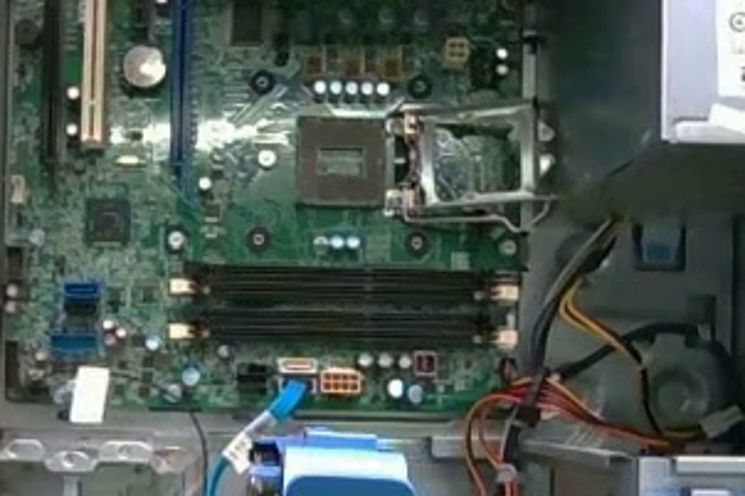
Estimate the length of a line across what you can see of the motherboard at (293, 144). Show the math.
Physical size ≈ 24.5 cm
Endpoints: (7, 133), (530, 154)
Size in pixels = sqrt((530 - 7)^2 + (154 - 133)^2) = 523 px
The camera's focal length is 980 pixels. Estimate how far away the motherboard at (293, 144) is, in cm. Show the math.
Distance from the camera = focal length * physical size / size in pixels = 980 * 24.5 / 523 = 45.9 cm
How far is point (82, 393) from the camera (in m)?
0.400
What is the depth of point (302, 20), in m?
0.461
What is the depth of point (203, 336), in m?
0.456
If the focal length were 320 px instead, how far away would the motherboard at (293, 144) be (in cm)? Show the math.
Distance from the camera = focal length * physical size / size in pixels = 320 * 24.5 / 523 = 15.0 cm
